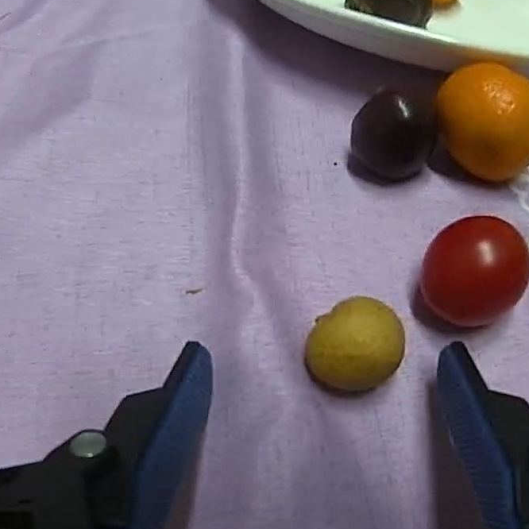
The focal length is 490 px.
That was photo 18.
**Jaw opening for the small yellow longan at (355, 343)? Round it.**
about 3 centimeters

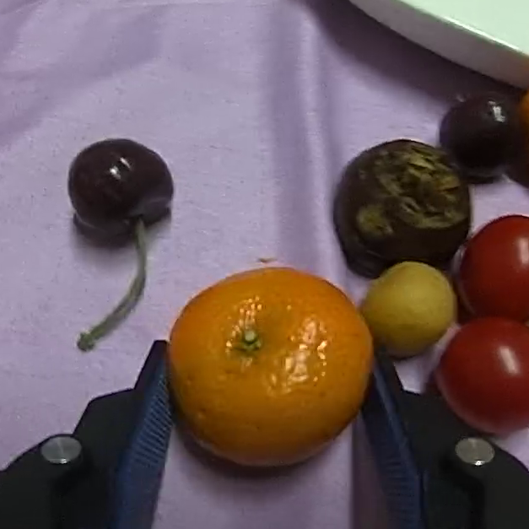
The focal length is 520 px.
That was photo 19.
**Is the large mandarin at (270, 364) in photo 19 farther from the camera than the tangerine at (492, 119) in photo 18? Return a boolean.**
false

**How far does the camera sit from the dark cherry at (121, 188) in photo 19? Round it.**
about 13 centimeters

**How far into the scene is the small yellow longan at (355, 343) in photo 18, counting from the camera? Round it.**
about 12 centimeters

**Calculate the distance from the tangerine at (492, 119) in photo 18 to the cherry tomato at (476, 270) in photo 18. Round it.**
about 5 centimeters

